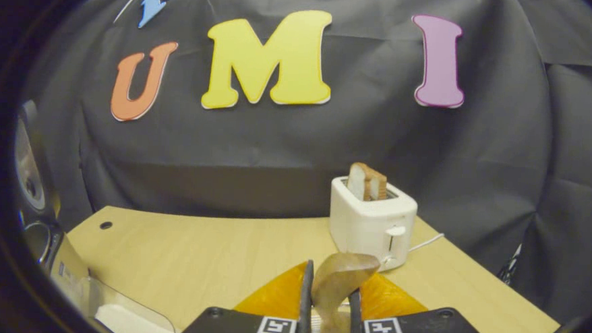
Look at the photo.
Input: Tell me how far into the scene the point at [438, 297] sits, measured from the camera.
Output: ~0.256m.
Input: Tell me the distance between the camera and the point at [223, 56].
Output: ~0.535m.
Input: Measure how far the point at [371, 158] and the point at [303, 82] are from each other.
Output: ~0.274m.
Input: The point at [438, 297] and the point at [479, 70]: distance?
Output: ~0.660m.
